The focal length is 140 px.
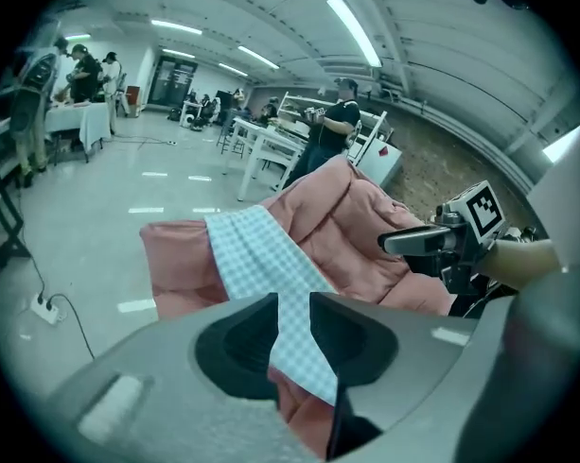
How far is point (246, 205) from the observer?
60.41 inches

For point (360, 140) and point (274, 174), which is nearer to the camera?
point (360, 140)

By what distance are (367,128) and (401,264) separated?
10.221 ft

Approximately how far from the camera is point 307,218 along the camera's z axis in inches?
18.66

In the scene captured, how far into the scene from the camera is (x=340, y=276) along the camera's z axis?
0.45m

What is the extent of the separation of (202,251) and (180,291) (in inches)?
4.52

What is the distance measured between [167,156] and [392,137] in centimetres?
381.4

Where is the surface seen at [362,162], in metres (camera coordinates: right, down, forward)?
(1.205, -1.140, 2.055)

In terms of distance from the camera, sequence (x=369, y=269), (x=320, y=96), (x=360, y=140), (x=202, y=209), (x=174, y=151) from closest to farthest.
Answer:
(x=369, y=269)
(x=202, y=209)
(x=174, y=151)
(x=360, y=140)
(x=320, y=96)

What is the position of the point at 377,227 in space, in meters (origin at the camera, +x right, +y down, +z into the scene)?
(0.280, -0.011, 0.419)

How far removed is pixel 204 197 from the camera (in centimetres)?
129.9

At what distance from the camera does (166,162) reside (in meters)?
1.42

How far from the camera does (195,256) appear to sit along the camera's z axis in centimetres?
25.6

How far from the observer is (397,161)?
5.682ft

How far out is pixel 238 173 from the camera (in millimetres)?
2088

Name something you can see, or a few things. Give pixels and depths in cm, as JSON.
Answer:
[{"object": "checked cloth", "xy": [261, 261], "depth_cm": 28.3}, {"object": "person", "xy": [341, 119], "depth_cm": 123.1}]

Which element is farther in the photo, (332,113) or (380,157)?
(380,157)

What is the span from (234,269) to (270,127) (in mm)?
1420
